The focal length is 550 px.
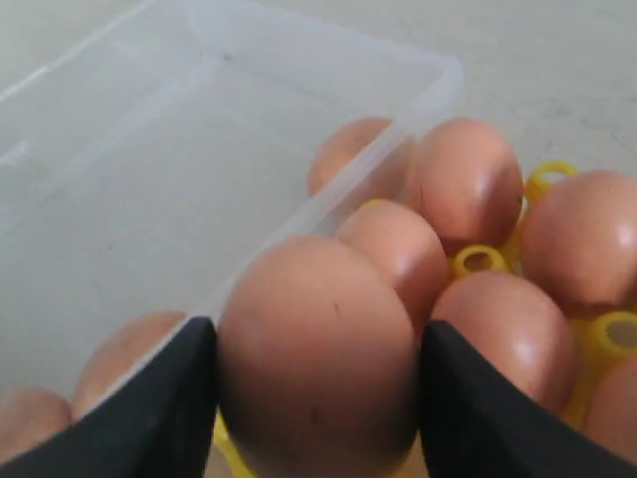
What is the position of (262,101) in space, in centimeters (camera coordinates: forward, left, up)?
(37.4, 3.8, 9.4)

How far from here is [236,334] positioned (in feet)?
0.35

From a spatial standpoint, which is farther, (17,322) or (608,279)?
(17,322)

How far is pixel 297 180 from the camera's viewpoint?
1.025 feet

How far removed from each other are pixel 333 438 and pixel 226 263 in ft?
0.64

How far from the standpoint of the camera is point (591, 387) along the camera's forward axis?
159 millimetres

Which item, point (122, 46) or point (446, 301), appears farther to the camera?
point (122, 46)

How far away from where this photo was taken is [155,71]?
1.329 feet

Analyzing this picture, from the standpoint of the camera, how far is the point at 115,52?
37.3 cm

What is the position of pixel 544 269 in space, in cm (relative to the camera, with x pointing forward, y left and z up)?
(17.7, -7.1, -1.0)

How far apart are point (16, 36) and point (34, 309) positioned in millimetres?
420

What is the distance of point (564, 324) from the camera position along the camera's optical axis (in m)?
0.16

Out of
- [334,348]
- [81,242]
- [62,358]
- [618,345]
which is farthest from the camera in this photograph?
[81,242]

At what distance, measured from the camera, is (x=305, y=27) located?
1.023 feet

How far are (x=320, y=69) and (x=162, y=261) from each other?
147 mm

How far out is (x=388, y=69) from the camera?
0.28m

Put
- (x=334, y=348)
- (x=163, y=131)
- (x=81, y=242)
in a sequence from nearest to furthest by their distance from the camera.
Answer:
(x=334, y=348)
(x=81, y=242)
(x=163, y=131)

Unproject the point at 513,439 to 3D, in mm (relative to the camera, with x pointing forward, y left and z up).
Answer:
(76, -26, -27)

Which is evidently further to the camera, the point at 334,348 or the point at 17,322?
the point at 17,322

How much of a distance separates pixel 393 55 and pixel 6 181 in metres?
0.27

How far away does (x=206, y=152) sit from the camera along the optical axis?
0.35 metres

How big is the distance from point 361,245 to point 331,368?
85 mm

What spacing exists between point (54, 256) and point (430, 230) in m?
0.24
